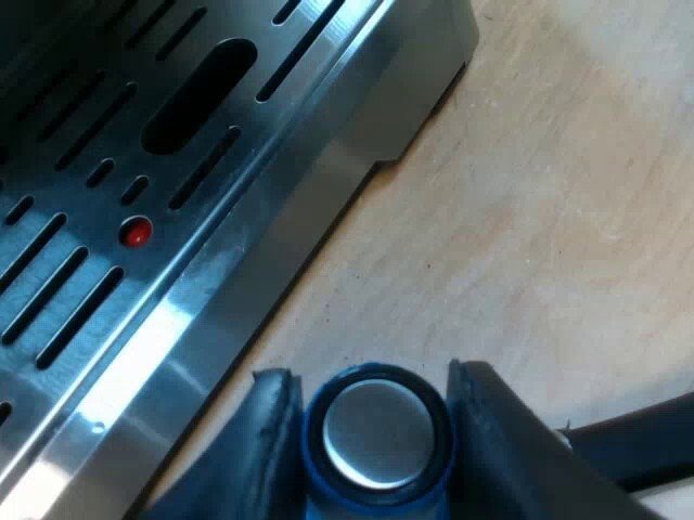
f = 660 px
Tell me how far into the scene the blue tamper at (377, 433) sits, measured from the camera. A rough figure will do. 0.11 meters
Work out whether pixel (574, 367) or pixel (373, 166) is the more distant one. pixel (373, 166)
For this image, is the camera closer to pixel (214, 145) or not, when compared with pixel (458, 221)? yep
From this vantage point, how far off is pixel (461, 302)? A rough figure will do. 0.22 meters
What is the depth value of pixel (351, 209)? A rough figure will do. 0.24 meters
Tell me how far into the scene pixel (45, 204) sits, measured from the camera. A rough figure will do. 0.19 meters
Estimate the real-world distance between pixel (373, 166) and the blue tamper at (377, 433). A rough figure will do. 0.15 meters
